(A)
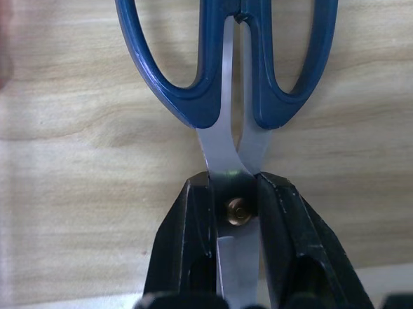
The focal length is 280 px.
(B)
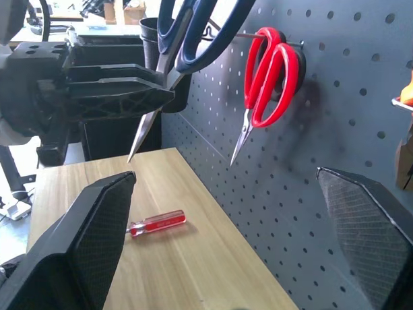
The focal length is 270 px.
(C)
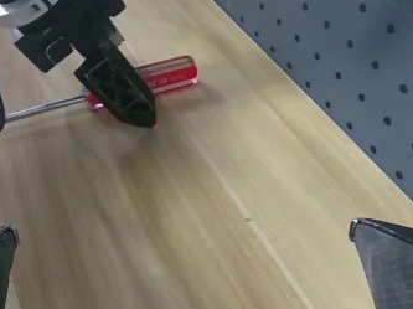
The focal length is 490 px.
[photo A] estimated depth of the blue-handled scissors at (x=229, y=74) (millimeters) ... 93
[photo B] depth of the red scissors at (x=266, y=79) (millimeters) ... 224
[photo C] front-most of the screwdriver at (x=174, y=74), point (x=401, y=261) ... point (x=401, y=261)
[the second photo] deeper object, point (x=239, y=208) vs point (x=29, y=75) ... point (x=239, y=208)
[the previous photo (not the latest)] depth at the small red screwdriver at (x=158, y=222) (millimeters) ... 389
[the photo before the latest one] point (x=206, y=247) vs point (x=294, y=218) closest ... point (x=294, y=218)
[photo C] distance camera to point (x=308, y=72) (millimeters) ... 369
